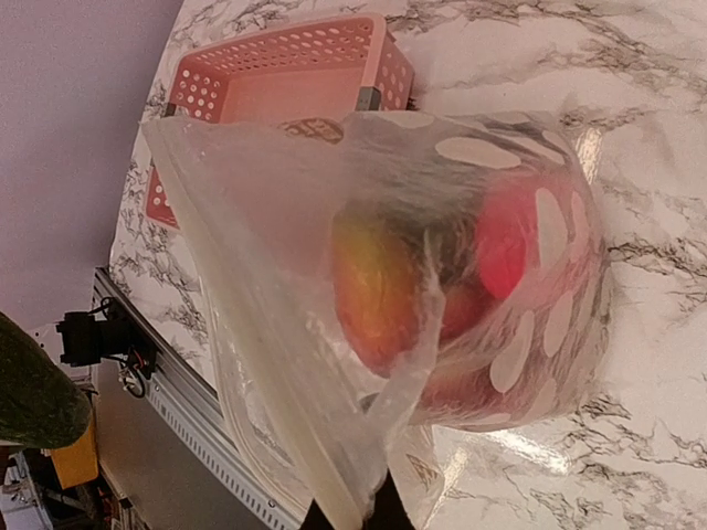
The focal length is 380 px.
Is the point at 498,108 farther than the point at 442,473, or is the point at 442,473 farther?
the point at 442,473

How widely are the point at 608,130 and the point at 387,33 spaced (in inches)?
7.07

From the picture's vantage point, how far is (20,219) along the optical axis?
0.544 m

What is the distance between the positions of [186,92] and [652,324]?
0.534 metres

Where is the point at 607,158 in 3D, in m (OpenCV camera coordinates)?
(0.191, -0.076, 0.226)

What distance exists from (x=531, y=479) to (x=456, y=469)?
66mm

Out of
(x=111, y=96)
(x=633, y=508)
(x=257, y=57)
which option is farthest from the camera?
(x=111, y=96)

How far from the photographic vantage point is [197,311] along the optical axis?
1.581 ft

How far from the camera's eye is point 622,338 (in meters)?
0.219

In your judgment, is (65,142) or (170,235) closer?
(170,235)

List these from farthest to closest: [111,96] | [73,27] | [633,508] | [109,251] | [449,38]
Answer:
[109,251] → [111,96] → [73,27] → [449,38] → [633,508]

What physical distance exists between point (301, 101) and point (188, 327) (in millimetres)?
333

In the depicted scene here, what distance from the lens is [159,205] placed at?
1.326 ft

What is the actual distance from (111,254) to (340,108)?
0.574 metres

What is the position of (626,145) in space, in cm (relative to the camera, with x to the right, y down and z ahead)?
(20.6, -8.5, 21.6)

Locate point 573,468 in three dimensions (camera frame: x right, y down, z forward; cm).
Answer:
(17.9, 16.1, 23.0)

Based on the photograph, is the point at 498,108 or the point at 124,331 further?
the point at 124,331

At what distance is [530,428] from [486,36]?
32.4 cm

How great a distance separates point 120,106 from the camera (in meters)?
0.630

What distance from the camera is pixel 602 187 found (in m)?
0.229

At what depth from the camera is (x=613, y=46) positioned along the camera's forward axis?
21.4 cm

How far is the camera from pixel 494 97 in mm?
273

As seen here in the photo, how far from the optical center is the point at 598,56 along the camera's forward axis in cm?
22.2
